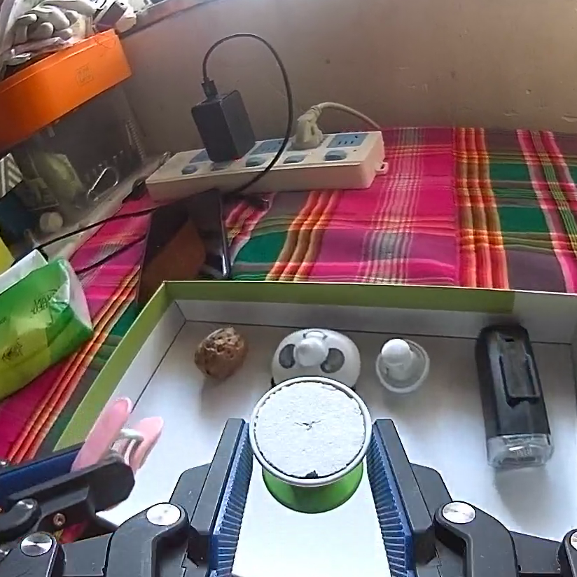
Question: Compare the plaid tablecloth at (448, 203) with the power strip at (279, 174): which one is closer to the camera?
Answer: plaid tablecloth

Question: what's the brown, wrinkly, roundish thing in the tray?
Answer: It looks like a walnut in its shell.

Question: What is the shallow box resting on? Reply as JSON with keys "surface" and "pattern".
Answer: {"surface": "cloth-covered table", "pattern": "multicolored plaid"}

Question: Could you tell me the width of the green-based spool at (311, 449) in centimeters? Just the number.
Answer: 3.2

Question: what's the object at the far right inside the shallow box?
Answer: It's a black handheld device with a clear plastic end.

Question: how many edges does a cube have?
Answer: A cube has 12 edges.

